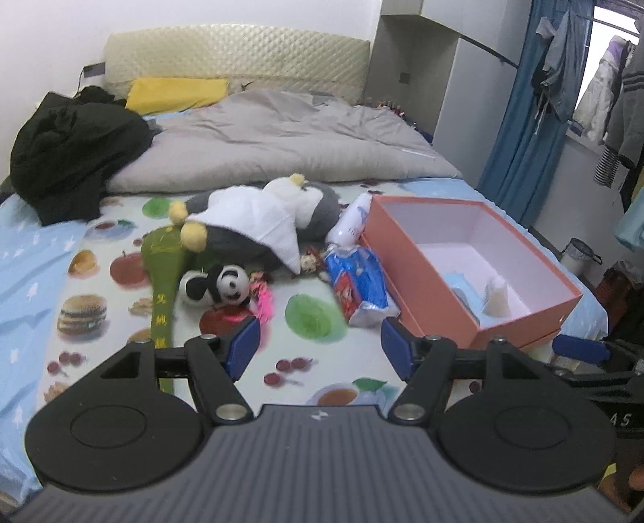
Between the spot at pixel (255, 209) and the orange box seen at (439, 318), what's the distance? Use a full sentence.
Measured point to point, the spot at pixel (255, 209) and the orange box seen at (439, 318) are 326 millimetres apart.
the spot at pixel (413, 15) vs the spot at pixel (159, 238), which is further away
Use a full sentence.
Checking the spot at pixel (413, 15) against the spot at pixel (159, 238), the farther from the camera turns out to be the spot at pixel (413, 15).
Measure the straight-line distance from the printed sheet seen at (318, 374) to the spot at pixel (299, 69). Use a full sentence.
The printed sheet seen at (318, 374) and the spot at pixel (299, 69) sit about 1955 millimetres from each other.
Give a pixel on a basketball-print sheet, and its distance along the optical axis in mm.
I don't see a basketball-print sheet.
